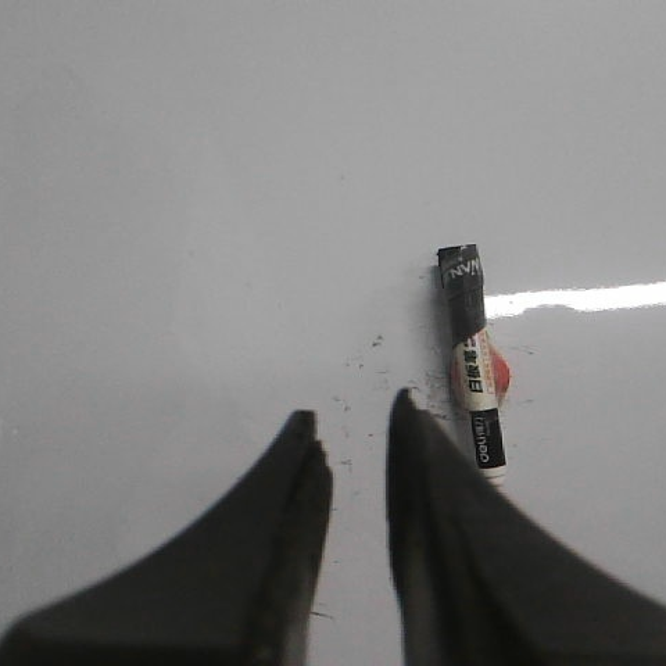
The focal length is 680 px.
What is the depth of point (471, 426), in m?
0.355
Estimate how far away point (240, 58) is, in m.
0.380
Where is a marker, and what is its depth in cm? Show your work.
Pixel: (479, 371)
Edge pixels: (446, 247), (504, 470)
Size in the image = √((504 − 446)² + (470 − 247)²) = 230 px
Physical size ≈ 11.3 cm
Distance = focal length × physical size / size in the image = 680 × 11.3 / 230 = 33.4 cm
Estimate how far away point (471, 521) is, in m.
0.081
